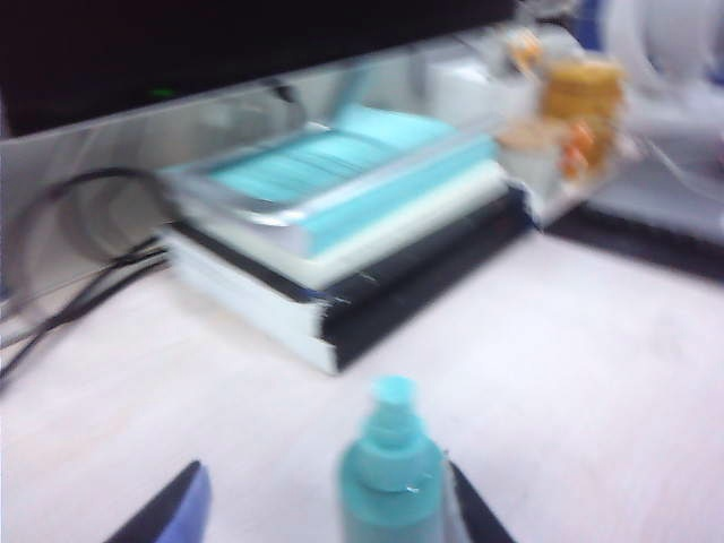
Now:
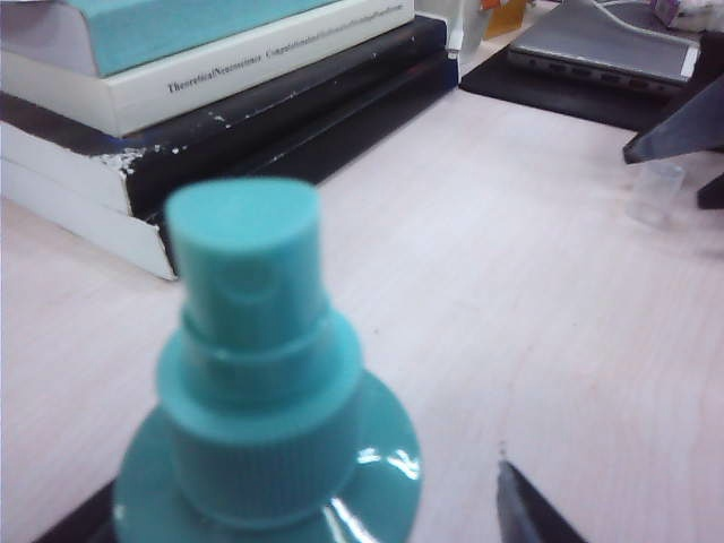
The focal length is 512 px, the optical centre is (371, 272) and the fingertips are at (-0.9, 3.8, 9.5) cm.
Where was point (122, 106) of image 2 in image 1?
[319, 274]
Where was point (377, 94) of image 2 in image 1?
[470, 246]
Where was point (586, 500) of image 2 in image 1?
out of view
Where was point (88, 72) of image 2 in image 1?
[306, 258]
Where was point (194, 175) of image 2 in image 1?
[355, 313]
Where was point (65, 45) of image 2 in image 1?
[296, 243]
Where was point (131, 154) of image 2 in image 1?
[325, 304]
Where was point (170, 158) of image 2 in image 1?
[345, 306]
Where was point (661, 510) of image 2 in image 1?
out of view
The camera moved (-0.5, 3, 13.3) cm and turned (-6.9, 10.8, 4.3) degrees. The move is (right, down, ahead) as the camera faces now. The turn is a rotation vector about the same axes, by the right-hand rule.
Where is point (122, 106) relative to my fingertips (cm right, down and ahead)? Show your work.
Match in image 1: (319, 274)
Lens distortion: small
With the camera's turn undone = (319, 274) rotated by (6.9, -10.8, -4.3) degrees = (216, 219)
Disparity in y = 219 - 106 = 113 px
Pixels from centre = 219 - 272 = -53 px
Depth = (focal length * move down - pixels from centre * move ahead) / disparity = (512 * 3 - (-53) * 13.3) / 113 = (1536 - (-704.9)) / 113 = 2240.9 / 113 = 19.8 cm
Right of the camera = (x - centre x) * depth / focal length = (122 - 371) * 19.8 / 512 = -9.6 cm
Down from the camera = (y - centre y) * depth / focal length = (106 - 272) * 19.8 / 512 = -6.4 cm
From the fingertips = (right, down, depth) - fingertips = (-9.6, -6.4, 19.8) - (-0.9, 3.8, 9.5) = (-8.7, -10.2, 10.3) cm
If I closed now, would that point be between the fingertips? no
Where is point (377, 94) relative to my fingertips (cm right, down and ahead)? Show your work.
Match in image 1: (470, 246)
Lens distortion: small
With the camera's turn undone = (470, 246) rotated by (6.9, -10.8, -4.3) degrees = (368, 181)
Disparity in y = 181 - 94 = 87 px
Pixels from centre = 181 - 272 = -91 px
Depth = (focal length * move down - pixels from centre * move ahead) / disparity = (512 * 3 - (-91) * 13.3) / 87 = (1536 - (-1210.3)) / 87 = 2746.3 / 87 = 31.6 cm
Right of the camera = (x - centre x) * depth / focal length = (377 - 371) * 31.6 / 512 = 0.4 cm
Down from the camera = (y - centre y) * depth / focal length = (94 - 272) * 31.6 / 512 = -11.0 cm
From the fingertips = (right, down, depth) - fingertips = (0.4, -11.0, 31.6) - (-0.9, 3.8, 9.5) = (1.3, -14.8, 22.1) cm
If I closed now, would that point be between the fingertips? no
